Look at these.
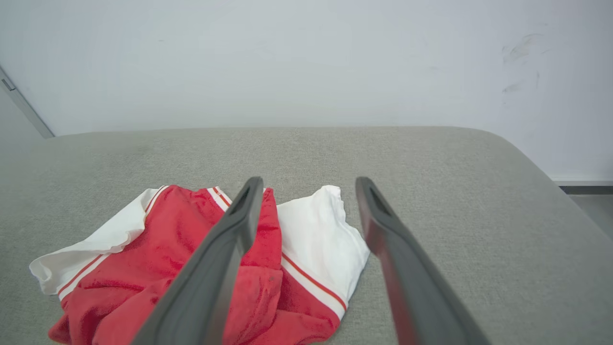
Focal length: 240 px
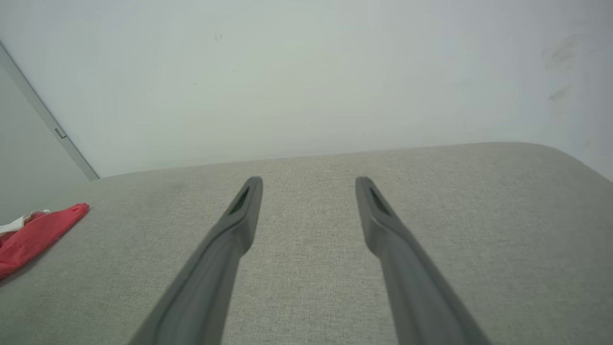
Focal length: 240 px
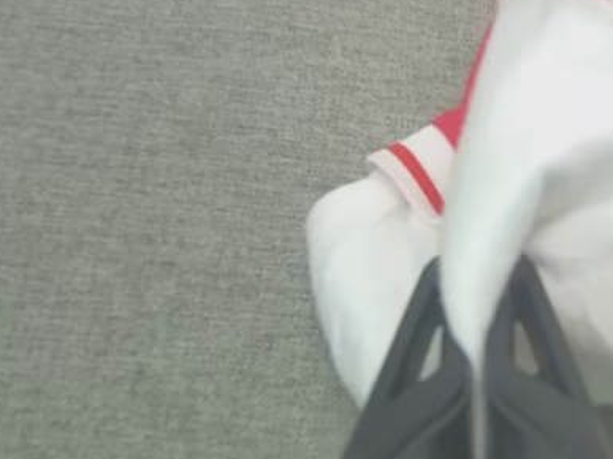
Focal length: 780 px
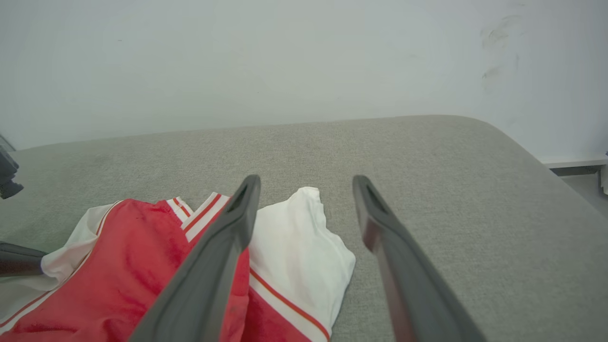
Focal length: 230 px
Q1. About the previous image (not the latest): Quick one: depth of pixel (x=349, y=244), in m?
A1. 0.153

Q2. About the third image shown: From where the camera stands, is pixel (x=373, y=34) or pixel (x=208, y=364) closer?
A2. pixel (x=208, y=364)

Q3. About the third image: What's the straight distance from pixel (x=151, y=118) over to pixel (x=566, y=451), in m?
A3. 0.141

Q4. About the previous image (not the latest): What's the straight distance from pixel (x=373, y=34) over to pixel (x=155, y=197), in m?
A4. 0.067

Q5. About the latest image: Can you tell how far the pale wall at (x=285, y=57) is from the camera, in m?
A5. 0.518

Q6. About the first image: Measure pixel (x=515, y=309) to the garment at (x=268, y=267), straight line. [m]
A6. 0.226

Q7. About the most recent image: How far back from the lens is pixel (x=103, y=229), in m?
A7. 0.244

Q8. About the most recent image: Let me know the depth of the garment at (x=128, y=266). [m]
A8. 0.201

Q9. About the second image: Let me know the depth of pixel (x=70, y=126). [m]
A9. 0.733

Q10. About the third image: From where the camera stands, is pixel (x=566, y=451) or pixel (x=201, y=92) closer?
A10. pixel (x=566, y=451)

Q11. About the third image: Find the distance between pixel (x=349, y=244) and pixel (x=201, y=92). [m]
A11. 0.061

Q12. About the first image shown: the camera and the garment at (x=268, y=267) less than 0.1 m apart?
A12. No.

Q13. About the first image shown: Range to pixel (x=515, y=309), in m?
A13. 0.199

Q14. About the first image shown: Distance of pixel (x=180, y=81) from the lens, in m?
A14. 0.607

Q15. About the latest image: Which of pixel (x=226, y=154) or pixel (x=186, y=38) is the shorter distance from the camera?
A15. pixel (x=226, y=154)

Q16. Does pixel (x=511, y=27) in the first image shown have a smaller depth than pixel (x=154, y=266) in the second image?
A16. No.

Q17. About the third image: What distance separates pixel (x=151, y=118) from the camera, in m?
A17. 0.188

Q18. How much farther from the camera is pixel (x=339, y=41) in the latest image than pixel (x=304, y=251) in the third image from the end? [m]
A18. 0.228

